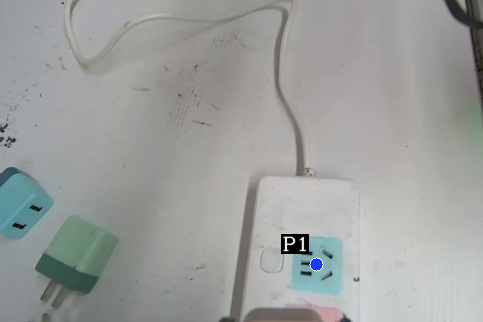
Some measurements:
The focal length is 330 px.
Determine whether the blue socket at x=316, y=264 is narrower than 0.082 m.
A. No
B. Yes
B.

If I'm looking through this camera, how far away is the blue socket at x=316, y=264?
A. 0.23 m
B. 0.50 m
A.

